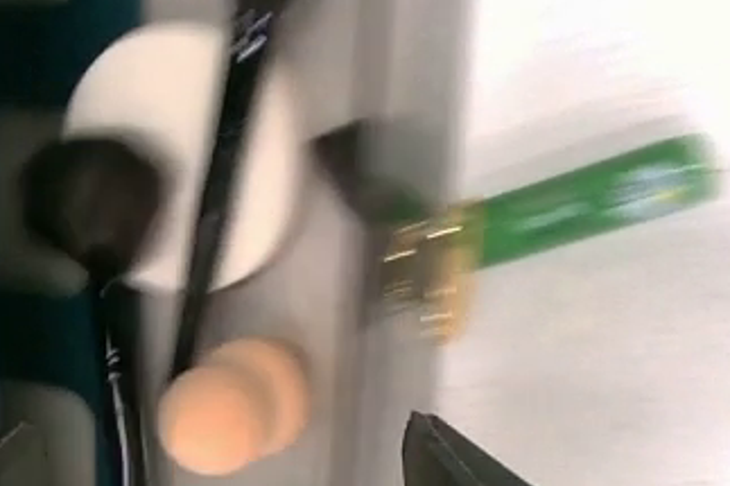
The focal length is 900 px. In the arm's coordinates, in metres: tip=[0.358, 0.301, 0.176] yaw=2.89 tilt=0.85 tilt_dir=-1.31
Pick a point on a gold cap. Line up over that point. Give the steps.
Gold cap: pixel (448, 274)
Where the gripper would land: (432, 335)
Gap right in the image ≈ 0.006 m
Gap up in the image ≈ 0.017 m
Image right, in the arm's axes = (cos(yaw), sin(yaw)) = (cos(2.89), sin(2.89)) = (-0.969, 0.249)
Image up, in the arm's axes = (-sin(yaw), cos(yaw)) = (-0.249, -0.969)
Move = gap right × image right + gap up × image up = 0.006 × (-0.969, 0.249) + 0.017 × (-0.249, -0.969) = (-0.010, -0.015) m
Target = tip + move = (0.358, 0.301) + (-0.010, -0.015) = (0.348, 0.286) m
Length of the move = √((-0.010)² + (-0.015)²) = 0.018 m
Lined up to begin with (within 0.02 m)? 0.018 < 0.02, so yes
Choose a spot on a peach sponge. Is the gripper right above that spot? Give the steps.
Peach sponge: pixel (236, 405)
Where the gripper would land: (432, 335)
Gap right in the image ≈ -0.057 m
Gap up in the image ≈ -0.024 m
Image right, in the arm's axes = (cos(yaw), sin(yaw)) = (cos(2.89), sin(2.89)) = (-0.969, 0.249)
Image up, in the arm's axes = (-sin(yaw), cos(yaw)) = (-0.249, -0.969)
Move = gap right × image right + gap up × image up = -0.057 × (-0.969, 0.249) + (-0.024) × (-0.249, -0.969) = (0.061, 0.009) m
Target = tip + move = (0.358, 0.301) + (0.061, 0.009) = (0.419, 0.310) m
Length of the move = √(0.061² + 0.009²) = 0.062 m
Lined up (within 0.02 m)? 0.062 ≥ 0.02, so no
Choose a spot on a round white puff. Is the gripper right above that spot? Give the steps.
Round white puff: pixel (181, 204)
Where the gripper would land: (432, 335)
Gap right in the image ≈ -0.090 m
Gap up in the image ≈ 0.035 m
Image right, in the arm's axes = (cos(yaw), sin(yaw)) = (cos(2.89), sin(2.89)) = (-0.969, 0.249)
Image up, in the arm's axes = (-sin(yaw), cos(yaw)) = (-0.249, -0.969)
Move = gap right × image right + gap up × image up = -0.090 × (-0.969, 0.249) + 0.035 × (-0.249, -0.969) = (0.078, -0.056) m
Target = tip + move = (0.358, 0.301) + (0.078, -0.056) = (0.436, 0.245) m
Length of the move = √(0.078² + (-0.056)²) = 0.096 m
Lined up (within 0.02 m)? 0.096 ≥ 0.02, so no
